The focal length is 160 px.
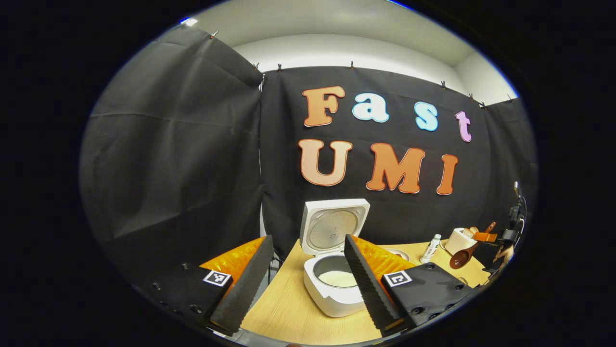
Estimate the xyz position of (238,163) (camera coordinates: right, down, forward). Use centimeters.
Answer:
(-40.2, -6.6, 82.6)

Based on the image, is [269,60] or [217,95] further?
[269,60]

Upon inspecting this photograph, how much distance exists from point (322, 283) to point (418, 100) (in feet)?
4.11

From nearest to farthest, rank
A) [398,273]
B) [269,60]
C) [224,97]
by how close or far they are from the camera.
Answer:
[398,273]
[224,97]
[269,60]

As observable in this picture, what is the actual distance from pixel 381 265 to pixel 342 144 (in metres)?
0.86

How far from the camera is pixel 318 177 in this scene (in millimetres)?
958

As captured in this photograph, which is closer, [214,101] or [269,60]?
[214,101]

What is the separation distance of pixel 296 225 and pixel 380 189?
0.66m

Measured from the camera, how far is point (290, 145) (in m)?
1.01

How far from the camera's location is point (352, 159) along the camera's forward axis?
0.88m

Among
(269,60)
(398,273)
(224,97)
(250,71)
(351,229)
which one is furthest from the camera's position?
(269,60)

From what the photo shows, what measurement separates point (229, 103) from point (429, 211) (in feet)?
4.75

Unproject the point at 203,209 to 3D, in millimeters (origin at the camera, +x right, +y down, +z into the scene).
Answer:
(-477, 190, 567)

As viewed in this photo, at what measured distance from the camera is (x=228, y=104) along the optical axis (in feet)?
2.27

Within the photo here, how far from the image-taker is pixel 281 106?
986 millimetres

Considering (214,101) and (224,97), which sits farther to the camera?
(224,97)

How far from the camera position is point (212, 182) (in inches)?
24.95

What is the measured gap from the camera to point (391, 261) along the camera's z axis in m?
0.09

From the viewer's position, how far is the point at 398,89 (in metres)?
0.77

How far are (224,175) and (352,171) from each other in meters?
0.72

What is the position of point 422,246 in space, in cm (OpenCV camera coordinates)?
(73.8, 53.2, 67.4)

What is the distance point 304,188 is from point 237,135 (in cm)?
56.5

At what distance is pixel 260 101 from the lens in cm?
98.7
